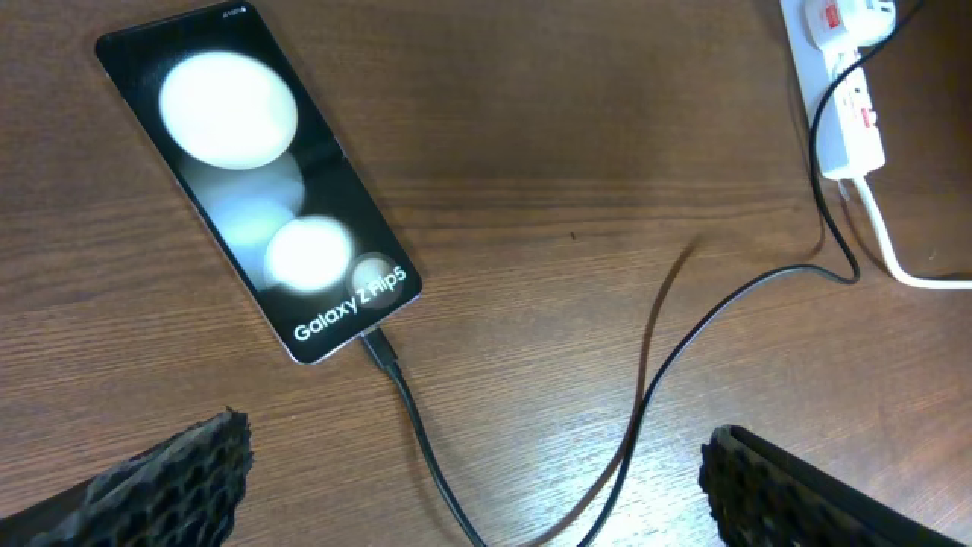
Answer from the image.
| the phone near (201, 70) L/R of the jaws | left |
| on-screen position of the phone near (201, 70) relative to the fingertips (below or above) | above |
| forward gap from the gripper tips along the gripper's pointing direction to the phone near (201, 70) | 16.7 cm |
